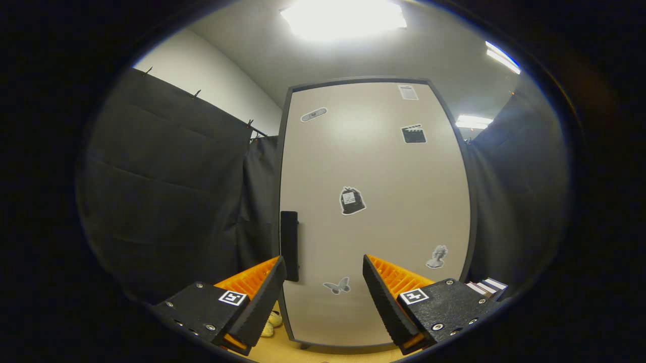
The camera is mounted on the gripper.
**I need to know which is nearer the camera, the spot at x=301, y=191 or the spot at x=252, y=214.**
The spot at x=301, y=191 is closer to the camera.

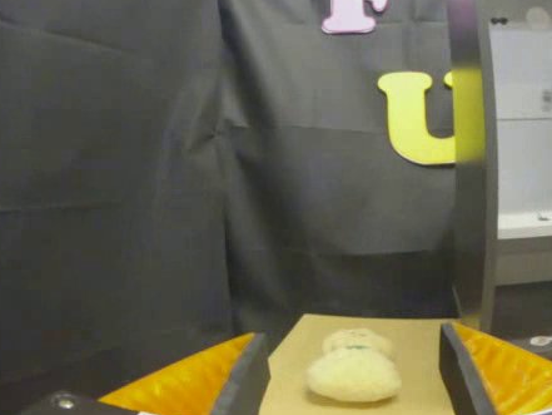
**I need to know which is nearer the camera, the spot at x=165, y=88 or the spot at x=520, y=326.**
The spot at x=520, y=326 is closer to the camera.

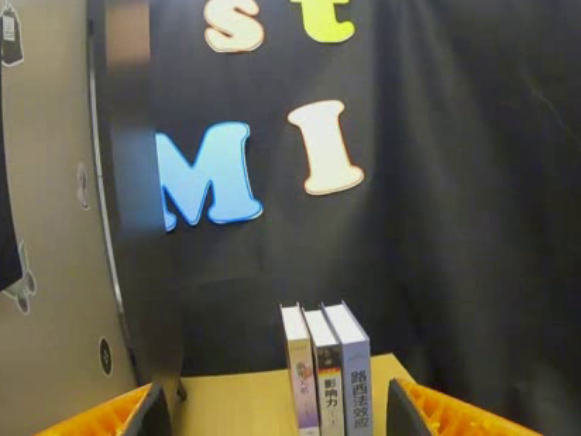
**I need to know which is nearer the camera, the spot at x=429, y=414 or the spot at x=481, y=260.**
The spot at x=429, y=414 is closer to the camera.

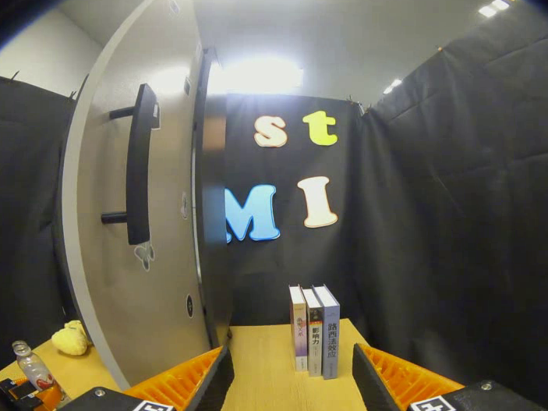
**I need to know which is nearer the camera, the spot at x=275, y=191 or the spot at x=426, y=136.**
The spot at x=426, y=136 is closer to the camera.

